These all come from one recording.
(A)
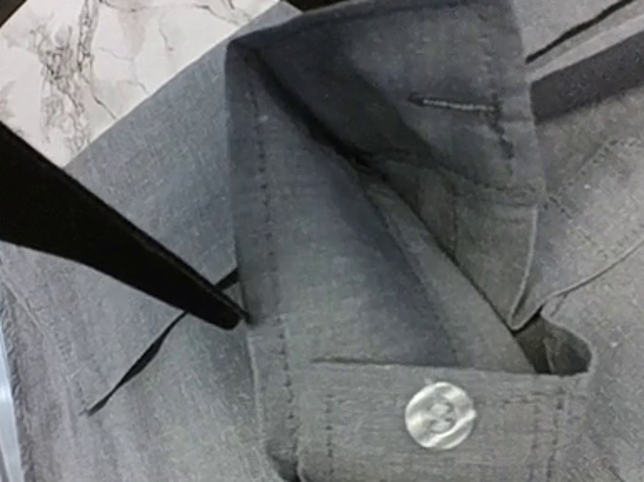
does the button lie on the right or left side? right
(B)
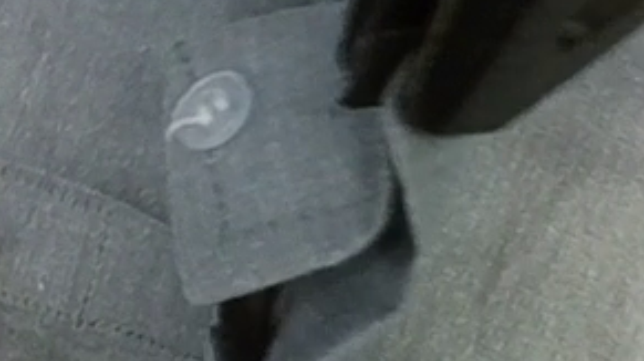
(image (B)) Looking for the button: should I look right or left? left
